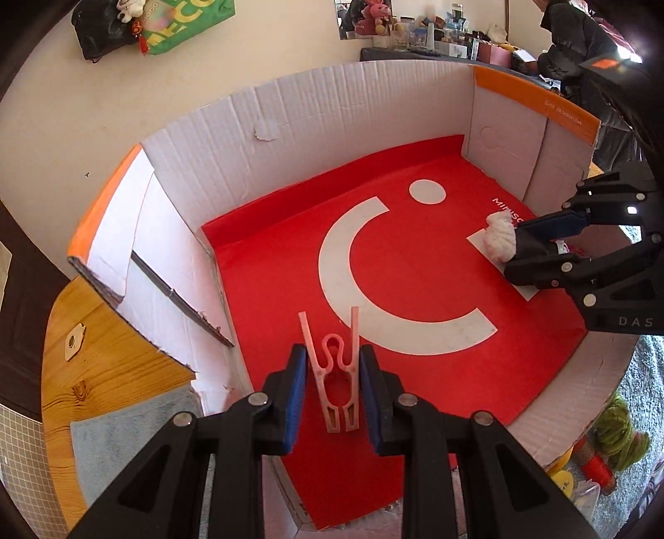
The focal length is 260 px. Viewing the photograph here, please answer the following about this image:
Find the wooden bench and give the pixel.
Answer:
(111, 365)

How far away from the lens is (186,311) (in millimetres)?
105

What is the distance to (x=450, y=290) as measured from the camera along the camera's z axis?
0.472 feet

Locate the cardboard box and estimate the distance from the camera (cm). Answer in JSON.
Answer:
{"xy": [332, 120], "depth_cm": 15.2}

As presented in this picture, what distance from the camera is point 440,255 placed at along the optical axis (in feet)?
0.520

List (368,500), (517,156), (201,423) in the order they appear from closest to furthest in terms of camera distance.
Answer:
1. (201,423)
2. (368,500)
3. (517,156)

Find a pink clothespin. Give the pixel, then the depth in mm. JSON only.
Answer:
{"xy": [334, 375], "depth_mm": 118}

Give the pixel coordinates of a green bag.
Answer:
[182,25]

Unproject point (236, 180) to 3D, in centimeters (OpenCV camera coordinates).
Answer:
(-6.6, -7.4, 15.5)

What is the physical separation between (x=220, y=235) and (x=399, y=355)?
0.148 m

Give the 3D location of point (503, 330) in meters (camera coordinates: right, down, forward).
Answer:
(0.099, 0.025, 0.122)

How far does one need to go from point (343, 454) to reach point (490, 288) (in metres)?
0.129

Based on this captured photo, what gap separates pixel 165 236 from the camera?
0.111 m

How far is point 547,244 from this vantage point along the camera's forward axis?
12.0 centimetres

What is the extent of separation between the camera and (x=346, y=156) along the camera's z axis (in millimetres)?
177

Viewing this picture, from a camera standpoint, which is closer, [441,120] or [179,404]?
[179,404]

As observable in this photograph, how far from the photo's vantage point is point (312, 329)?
0.465 feet

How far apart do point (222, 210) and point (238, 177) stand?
27 mm

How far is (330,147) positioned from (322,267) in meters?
0.090

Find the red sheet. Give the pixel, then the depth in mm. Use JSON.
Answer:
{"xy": [415, 290], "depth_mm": 147}

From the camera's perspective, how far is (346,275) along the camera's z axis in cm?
15.9

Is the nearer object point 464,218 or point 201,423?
point 201,423
